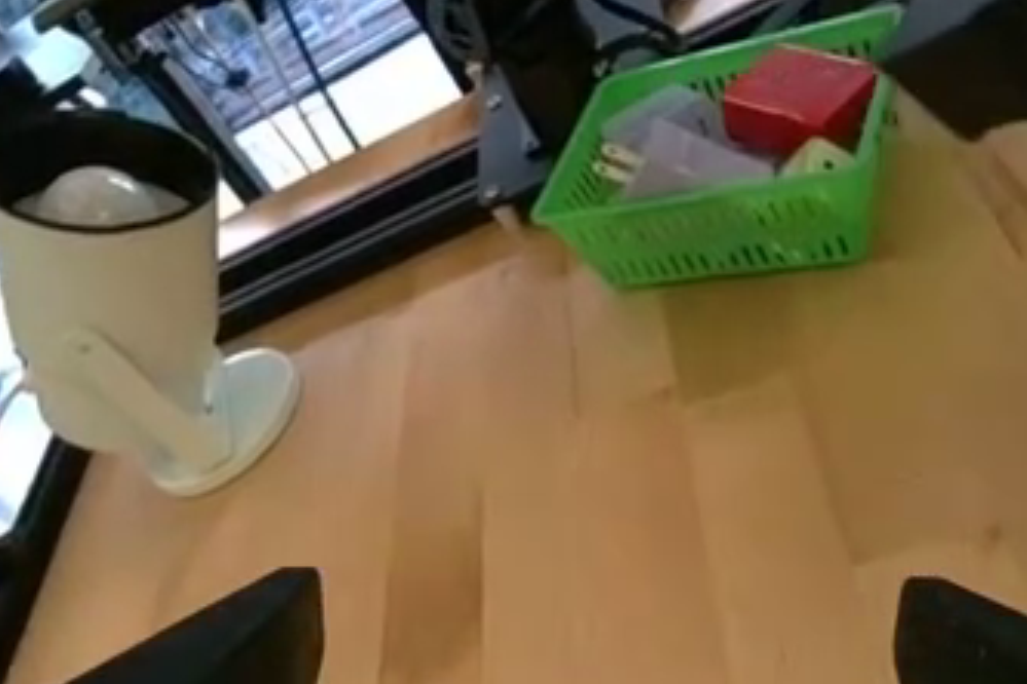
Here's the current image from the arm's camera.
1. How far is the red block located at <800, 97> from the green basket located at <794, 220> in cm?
Best guess: 5.6 cm.
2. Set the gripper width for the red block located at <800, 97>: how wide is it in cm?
Probably around 6.1 cm.
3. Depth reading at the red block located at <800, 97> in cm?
Roughly 42.1 cm from the viewpoint.
